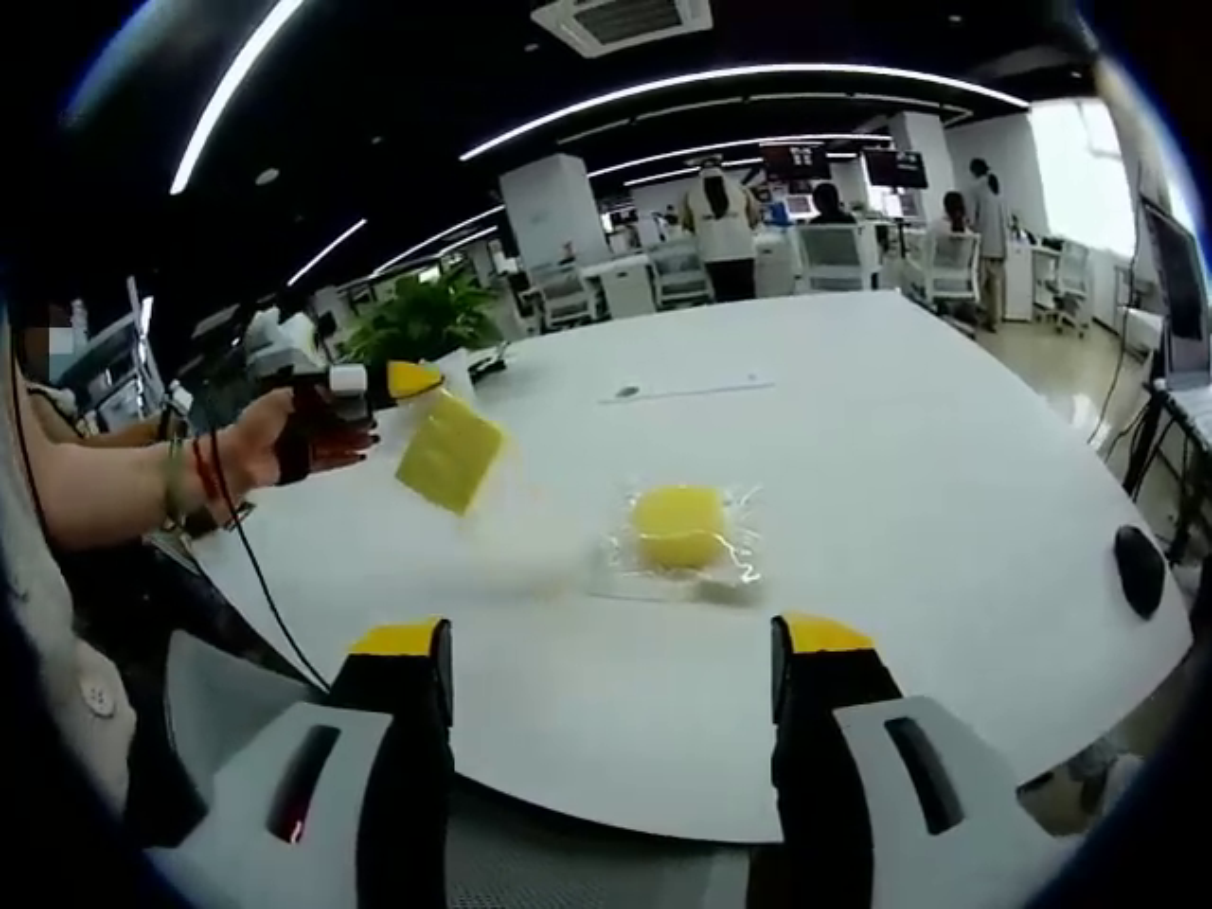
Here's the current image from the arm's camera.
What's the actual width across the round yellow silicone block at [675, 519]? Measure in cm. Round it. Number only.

8

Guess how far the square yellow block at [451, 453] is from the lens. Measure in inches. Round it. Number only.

12

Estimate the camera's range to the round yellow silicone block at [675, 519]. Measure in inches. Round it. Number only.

13

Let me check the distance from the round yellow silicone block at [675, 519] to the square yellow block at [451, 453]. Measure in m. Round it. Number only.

0.19

